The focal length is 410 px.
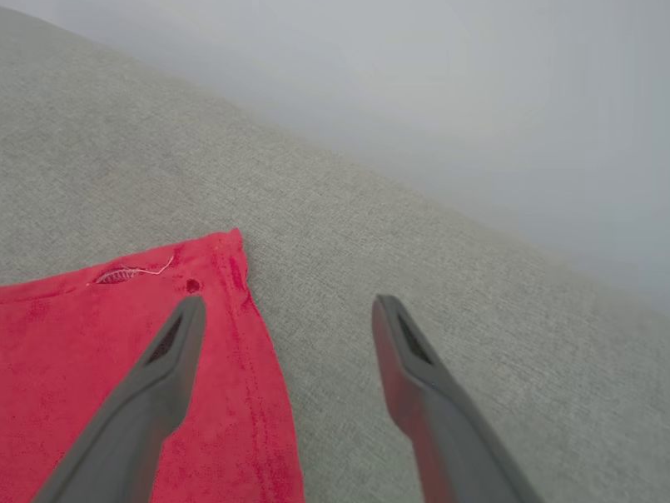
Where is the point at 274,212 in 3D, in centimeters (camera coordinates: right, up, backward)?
(-3.6, 2.3, -24.2)

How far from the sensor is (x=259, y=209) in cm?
24.2

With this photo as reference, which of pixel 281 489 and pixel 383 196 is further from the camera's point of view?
pixel 383 196

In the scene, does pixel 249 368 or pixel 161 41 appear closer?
pixel 249 368

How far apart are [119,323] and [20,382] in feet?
0.16

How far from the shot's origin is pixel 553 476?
169 mm

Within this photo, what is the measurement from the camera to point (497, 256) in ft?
0.78

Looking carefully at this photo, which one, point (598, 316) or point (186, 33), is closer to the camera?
point (598, 316)

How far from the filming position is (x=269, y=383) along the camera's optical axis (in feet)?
0.58

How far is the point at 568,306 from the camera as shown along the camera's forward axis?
0.726ft

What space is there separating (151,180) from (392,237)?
0.15m

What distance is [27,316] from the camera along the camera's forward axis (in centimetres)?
18.3

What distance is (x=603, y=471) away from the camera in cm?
17.3

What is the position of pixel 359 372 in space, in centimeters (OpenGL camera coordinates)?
(1.1, -5.5, -18.6)

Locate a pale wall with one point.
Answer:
(494, 62)

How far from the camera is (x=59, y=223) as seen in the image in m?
0.22

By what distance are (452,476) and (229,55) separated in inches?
19.34

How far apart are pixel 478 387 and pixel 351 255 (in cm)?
8.8
